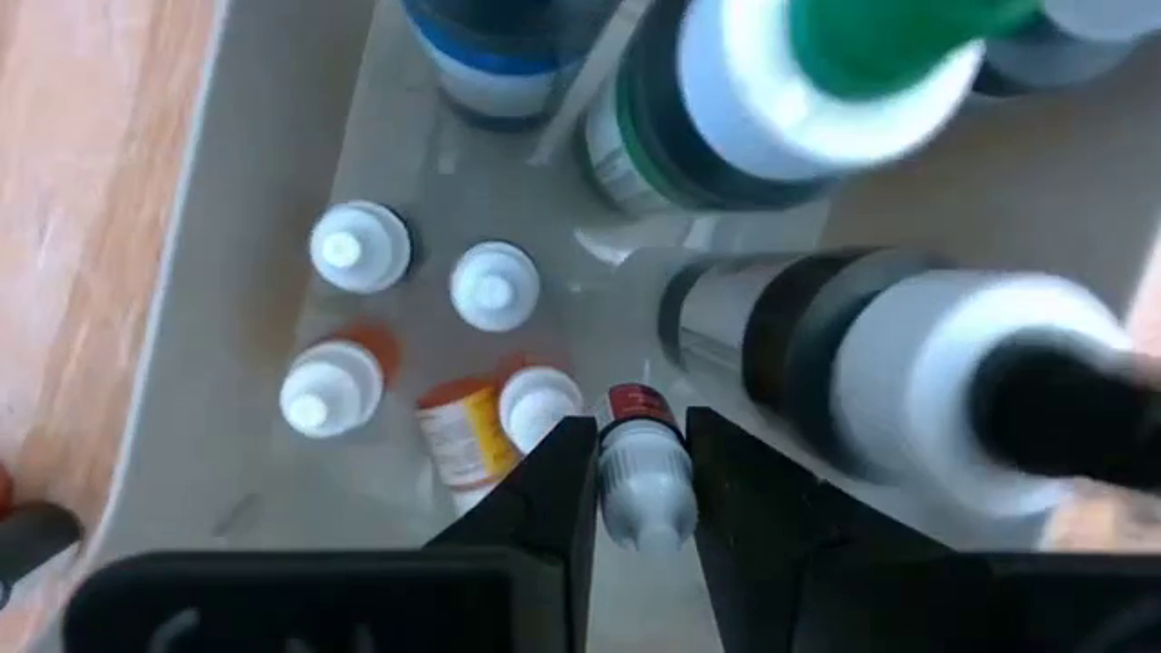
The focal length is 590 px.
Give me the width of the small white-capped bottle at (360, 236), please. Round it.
2 centimeters

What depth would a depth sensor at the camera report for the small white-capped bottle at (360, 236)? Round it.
10 centimeters

